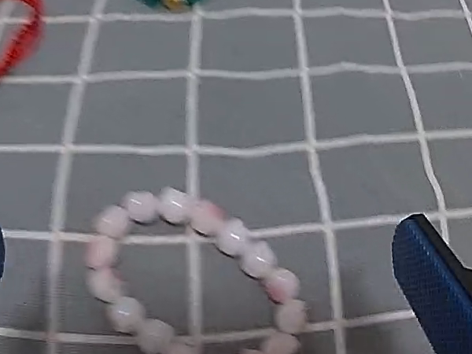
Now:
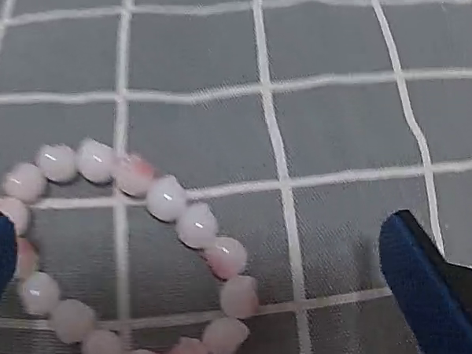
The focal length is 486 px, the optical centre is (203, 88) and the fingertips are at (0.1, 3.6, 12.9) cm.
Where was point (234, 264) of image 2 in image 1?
[288, 290]
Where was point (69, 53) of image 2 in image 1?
[144, 110]
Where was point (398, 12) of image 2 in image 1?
[422, 79]
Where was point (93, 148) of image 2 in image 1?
[172, 195]
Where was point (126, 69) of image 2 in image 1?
[195, 127]
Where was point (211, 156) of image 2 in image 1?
[268, 201]
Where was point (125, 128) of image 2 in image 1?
[197, 178]
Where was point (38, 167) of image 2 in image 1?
[125, 210]
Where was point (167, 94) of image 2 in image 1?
[231, 149]
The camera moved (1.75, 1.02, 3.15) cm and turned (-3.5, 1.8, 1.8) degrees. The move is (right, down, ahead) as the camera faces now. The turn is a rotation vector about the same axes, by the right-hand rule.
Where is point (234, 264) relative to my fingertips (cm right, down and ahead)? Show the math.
In image 1: (288, 290)
Lens distortion: too large to triangulate
Depth ≈ 12.6 cm
Right of the camera ≈ 0.8 cm
Down from the camera ≈ 4.8 cm
From the fingertips = (right, down, depth) - fingertips = (0.8, 4.8, 12.6) - (0.1, 3.6, 12.9) = (0.7, 1.2, -0.3) cm
Would the fingertips close on that exact spot? maybe
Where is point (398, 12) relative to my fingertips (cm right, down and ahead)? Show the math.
In image 1: (422, 79)
Lens distortion: too large to triangulate
Depth ≈ 18.4 cm
Right of the camera ≈ 7.9 cm
Down from the camera ≈ -3.0 cm
From the fingertips = (right, down, depth) - fingertips = (7.9, -3.0, 18.4) - (0.1, 3.6, 12.9) = (7.8, -6.6, 5.5) cm
Would the fingertips close on that exact spot? no
